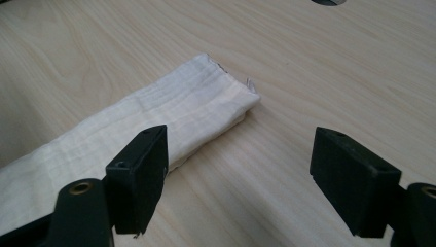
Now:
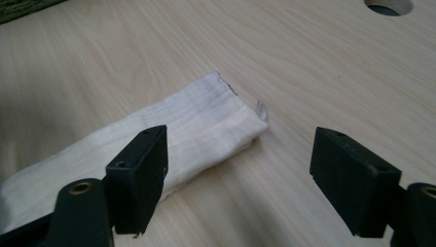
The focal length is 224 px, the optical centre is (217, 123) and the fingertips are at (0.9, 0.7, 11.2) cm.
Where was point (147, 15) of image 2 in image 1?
[93, 16]
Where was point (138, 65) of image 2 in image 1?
[87, 67]
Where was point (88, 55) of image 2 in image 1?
[30, 60]
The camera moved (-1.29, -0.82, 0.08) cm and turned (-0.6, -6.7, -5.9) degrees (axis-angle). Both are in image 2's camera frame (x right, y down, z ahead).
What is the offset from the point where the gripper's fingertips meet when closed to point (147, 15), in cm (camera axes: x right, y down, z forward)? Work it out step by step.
Same point in image 1: (93, 16)
Lens distortion: small, but the parallax is too slight for a reliable depth
Depth by eye ~ 25.7 cm
Right of the camera = (x - centre x) * depth / focal length = (147 - 217) * 25.7 / 224 = -8.0 cm
Down from the camera = (y - centre y) * depth / focal length = (15 - 123) * 25.7 / 224 = -12.4 cm
From the fingertips = (right, down, depth) - fingertips = (-8.0, -12.4, 25.7) - (0.9, 0.7, 11.2) = (-8.9, -13.1, 14.5) cm
Would the fingertips close on that exact spot? no
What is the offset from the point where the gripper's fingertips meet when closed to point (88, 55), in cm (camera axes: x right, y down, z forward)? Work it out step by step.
Same point in image 1: (30, 60)
Lens distortion: small, but the parallax is too slight for a reliable depth
Depth by eye ~ 23.1 cm
Right of the camera = (x - centre x) * depth / focal length = (88 - 217) * 23.1 / 224 = -13.3 cm
Down from the camera = (y - centre y) * depth / focal length = (55 - 123) * 23.1 / 224 = -7.0 cm
From the fingertips = (right, down, depth) - fingertips = (-13.3, -7.0, 23.1) - (0.9, 0.7, 11.2) = (-14.2, -7.7, 11.9) cm
Would the fingertips close on that exact spot? no
